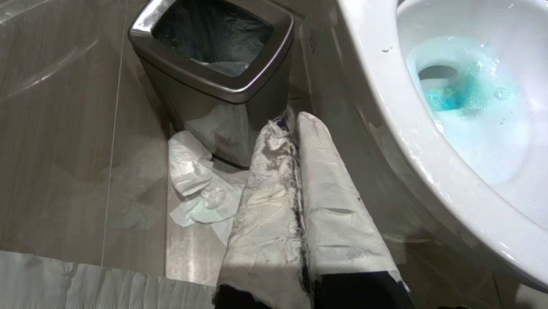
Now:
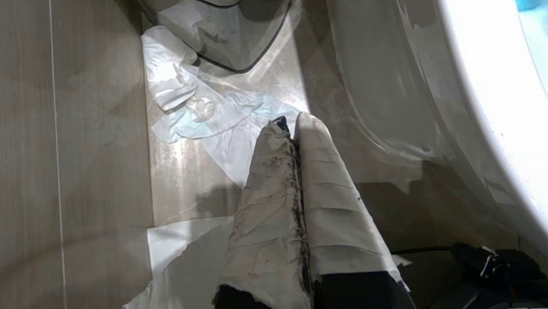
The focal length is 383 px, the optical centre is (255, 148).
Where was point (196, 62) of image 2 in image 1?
[211, 160]
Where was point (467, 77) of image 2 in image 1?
[386, 119]
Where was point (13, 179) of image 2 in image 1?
[81, 208]
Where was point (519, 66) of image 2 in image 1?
[416, 113]
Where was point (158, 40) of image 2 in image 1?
[182, 142]
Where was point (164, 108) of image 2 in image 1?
[183, 195]
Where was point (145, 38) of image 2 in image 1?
[171, 141]
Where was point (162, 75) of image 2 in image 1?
[182, 170]
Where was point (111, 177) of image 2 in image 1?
[138, 241]
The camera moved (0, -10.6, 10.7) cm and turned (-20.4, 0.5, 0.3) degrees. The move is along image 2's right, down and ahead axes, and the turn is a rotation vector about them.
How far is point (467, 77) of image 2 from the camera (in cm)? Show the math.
Same point in image 1: (386, 119)
Lens distortion: small
Corrected for the turn = (386, 119) rotated by (20.4, -0.5, -0.3) degrees = (394, -29)
Disparity in y = -29 - 77 = -106 px
Pixels from centre = -29 - 148 = -177 px
Depth = (focal length * move down - pixels from centre * move ahead) / disparity = (383 * (-10.6) - (-177) * 10.7) / (-106) = (-4059.8 - (-1893.9)) / (-106) = -2165.9 / (-106) = 20.4 cm
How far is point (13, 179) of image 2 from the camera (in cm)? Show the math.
Same point in image 1: (81, 208)
Lens distortion: small
Corrected for the turn = (81, 208) rotated by (20.4, -0.5, -0.3) degrees = (76, 71)
Disparity in y = 71 - 179 = -108 px
Pixels from centre = 71 - 148 = -77 px
Depth = (focal length * move down - pixels from centre * move ahead) / disparity = (383 * (-10.6) - (-77) * 10.7) / (-108) = (-4059.8 - (-823.9)) / (-108) = -3235.9 / (-108) = 30.0 cm
